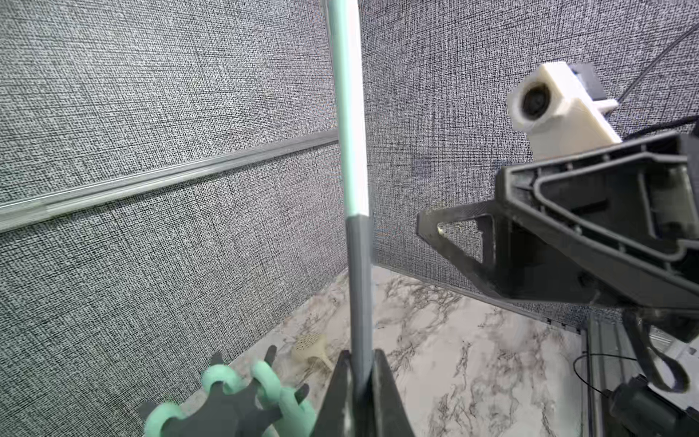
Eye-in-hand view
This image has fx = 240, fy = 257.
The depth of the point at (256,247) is 69.2 cm.
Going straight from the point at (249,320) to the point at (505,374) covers 65.7 cm.
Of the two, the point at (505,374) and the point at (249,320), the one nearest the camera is the point at (505,374).
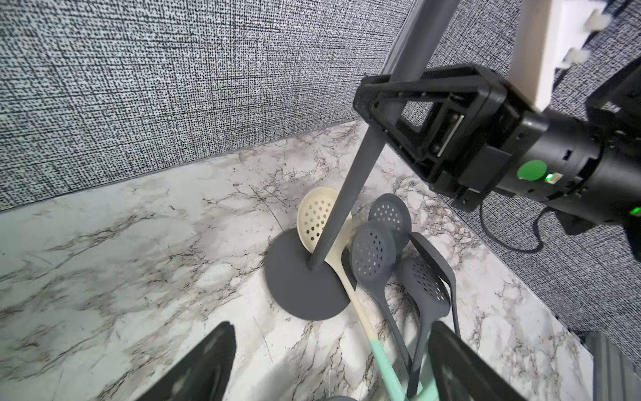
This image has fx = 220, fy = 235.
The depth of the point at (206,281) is 27.8 cm.
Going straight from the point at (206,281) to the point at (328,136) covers 37.8 cm.
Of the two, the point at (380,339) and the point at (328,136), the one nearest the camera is the point at (380,339).
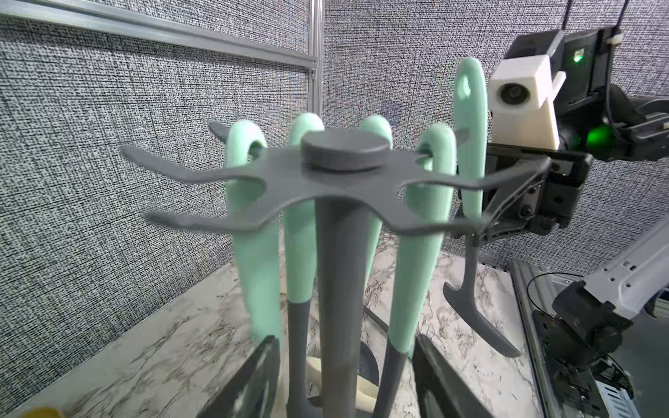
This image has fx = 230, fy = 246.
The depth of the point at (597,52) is 20.9 cm.
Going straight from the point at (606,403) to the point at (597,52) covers 52.7 cm.
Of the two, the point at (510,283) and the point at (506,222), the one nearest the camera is the point at (506,222).
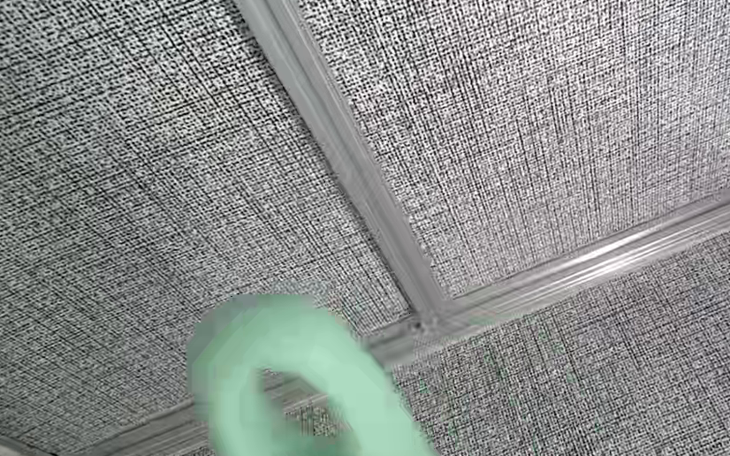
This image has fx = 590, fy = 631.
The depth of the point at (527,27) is 47.2 cm.
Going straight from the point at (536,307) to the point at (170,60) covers 43.4 cm.
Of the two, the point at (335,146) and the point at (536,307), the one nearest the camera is the point at (335,146).
